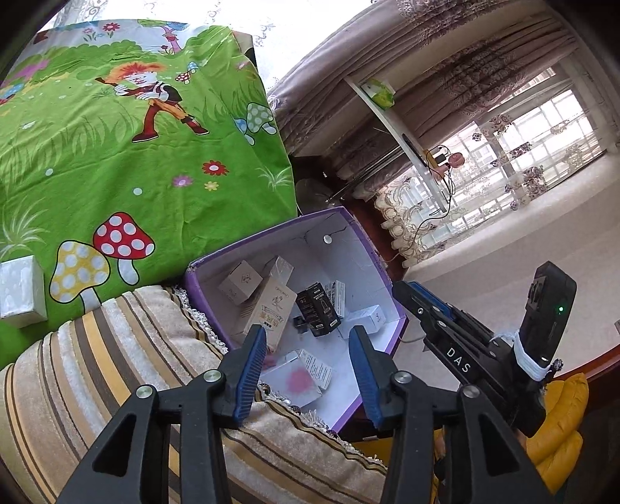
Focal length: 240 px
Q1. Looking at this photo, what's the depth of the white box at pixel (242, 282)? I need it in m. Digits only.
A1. 0.311

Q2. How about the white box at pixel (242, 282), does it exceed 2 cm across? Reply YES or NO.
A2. YES

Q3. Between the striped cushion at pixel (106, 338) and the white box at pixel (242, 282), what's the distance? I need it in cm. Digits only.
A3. 21.1

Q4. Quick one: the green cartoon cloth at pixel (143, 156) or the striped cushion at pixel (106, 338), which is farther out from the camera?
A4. green cartoon cloth

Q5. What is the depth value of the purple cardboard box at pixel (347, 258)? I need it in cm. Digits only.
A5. 45.2

